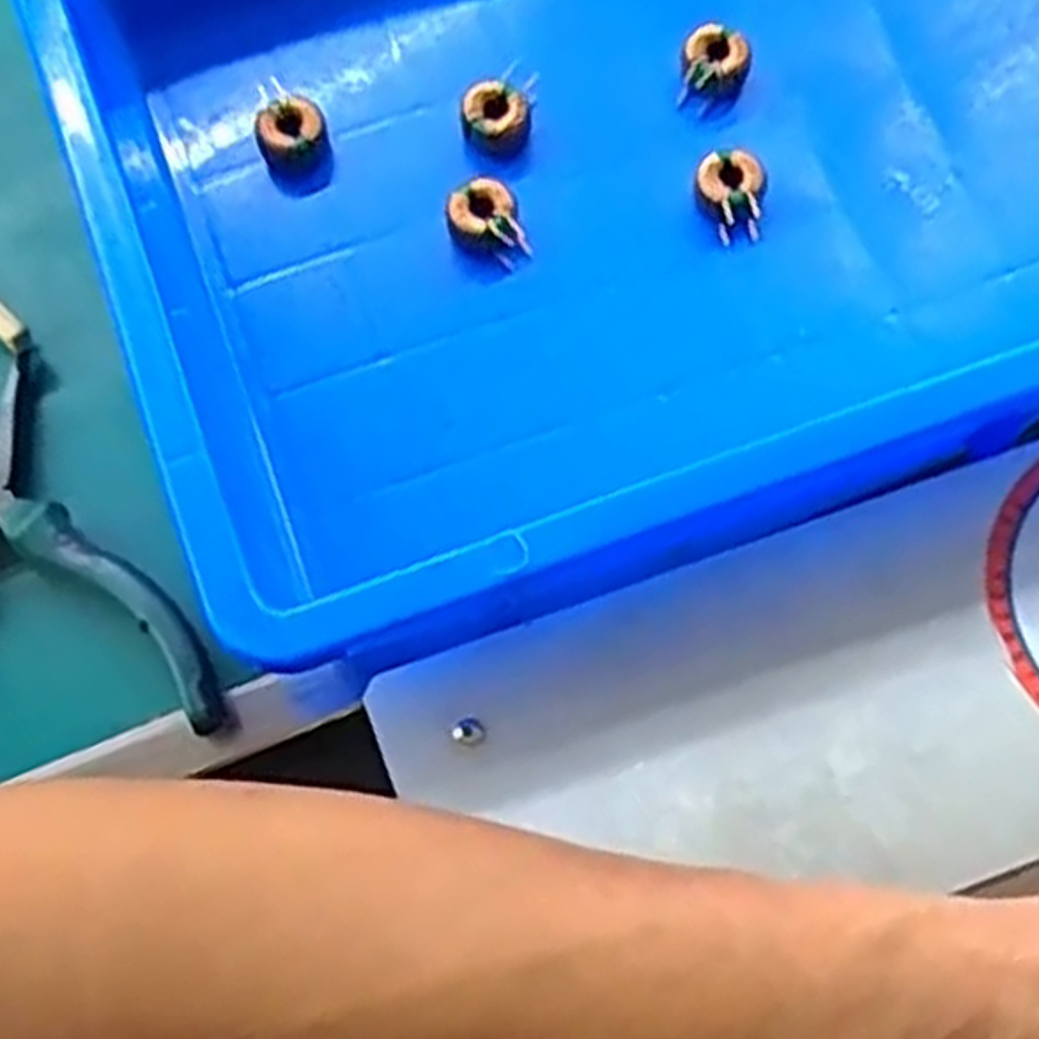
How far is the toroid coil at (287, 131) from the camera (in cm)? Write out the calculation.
Opposite edges: (291, 94), (291, 177)
Physical span ≈ 2.7 cm
Span in pixels = 177 - 94 = 83 px
Focal length ≈ 1310 px
Distance from the camera = focal length × physical span / span in pixels = 1310 × 2.7 / 83 = 42.6 cm
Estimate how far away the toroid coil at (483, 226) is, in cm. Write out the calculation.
Opposite edges: (487, 176), (488, 261)
Physical span ≈ 2.7 cm
Span in pixels = √((488 - 487)² + (261 - 176)²) = 85 px
Distance from the camera = focal length × physical span / span in pixels = 1310 × 2.7 / 85 = 41.6 cm
